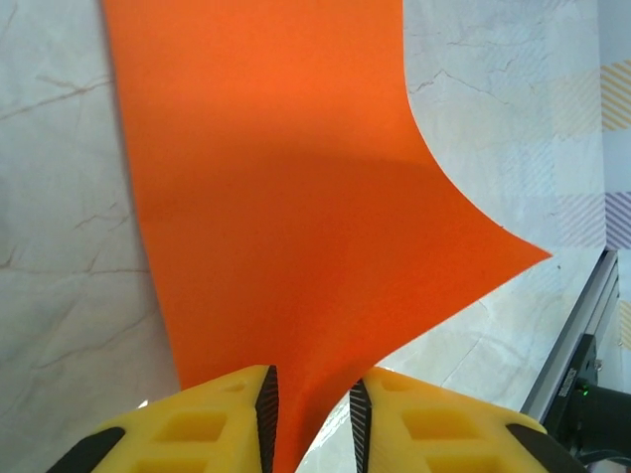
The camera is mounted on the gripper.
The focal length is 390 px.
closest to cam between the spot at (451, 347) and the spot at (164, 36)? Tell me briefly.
the spot at (164, 36)
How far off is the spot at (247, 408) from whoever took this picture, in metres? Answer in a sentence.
Its depth is about 0.068 m.
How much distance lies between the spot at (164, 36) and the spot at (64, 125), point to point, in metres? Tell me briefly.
About 0.034 m apart.
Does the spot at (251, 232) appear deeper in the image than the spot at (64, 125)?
Yes.
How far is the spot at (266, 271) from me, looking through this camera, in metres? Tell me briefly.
0.120 m.
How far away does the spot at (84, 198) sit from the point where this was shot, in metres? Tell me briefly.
Roughly 0.085 m from the viewpoint.
